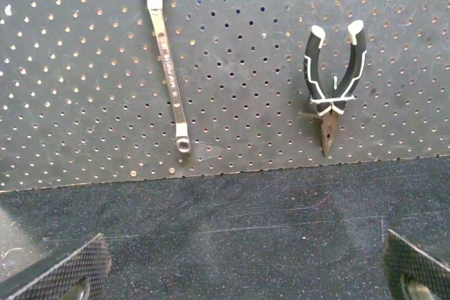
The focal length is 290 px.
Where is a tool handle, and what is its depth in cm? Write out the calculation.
Position in the image: (344, 89)
Edges: (341, 111), (361, 21)
Size in the image = √((361 − 341)² + (111 − 21)²) = 92 px
Physical size ≈ 9.2 cm
Distance = focal length × physical size / size in the image = 290 × 9.2 / 92 = 29.0 cm
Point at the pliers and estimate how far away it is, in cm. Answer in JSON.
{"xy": [330, 102], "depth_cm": 31.1}
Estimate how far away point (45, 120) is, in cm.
34.5
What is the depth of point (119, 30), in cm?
30.1
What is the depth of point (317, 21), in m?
0.30
